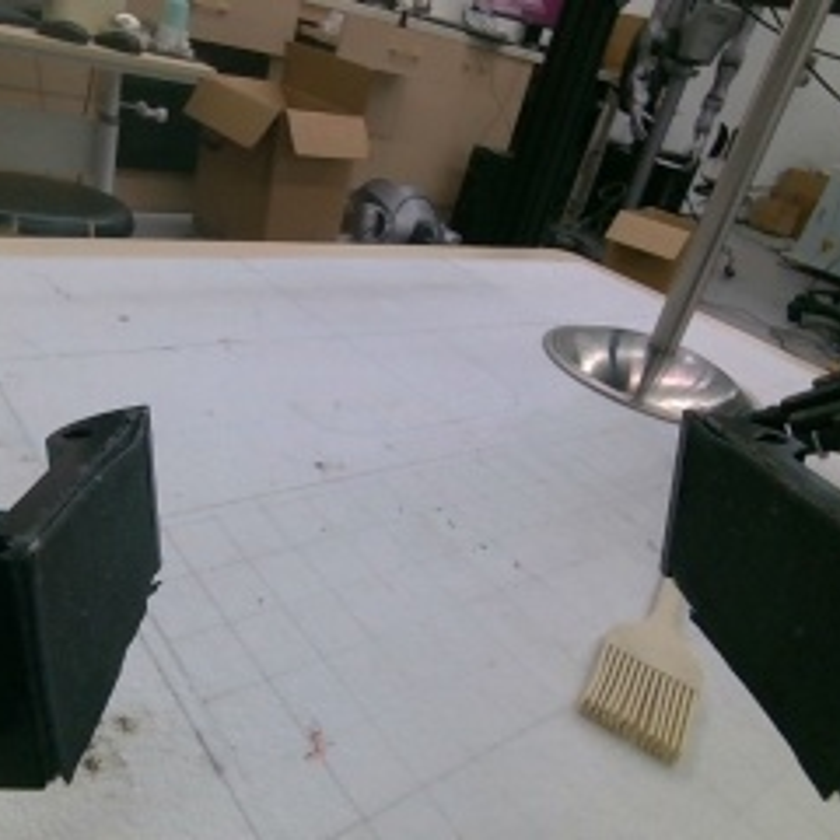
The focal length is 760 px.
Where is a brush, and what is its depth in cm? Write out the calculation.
Position in the image: (642, 694)
Opposite edges: (604, 647), (700, 681)
Size in pixels = sqrt((700 - 604)^2 + (681 - 647)^2) = 102 px
Real size: about 3.4 cm
Distance from the camera = focal length * real size / size in pixels = 760 * 3.4 / 102 = 25.3 cm
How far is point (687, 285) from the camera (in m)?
0.48
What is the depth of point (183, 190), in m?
2.73
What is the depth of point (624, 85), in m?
3.41
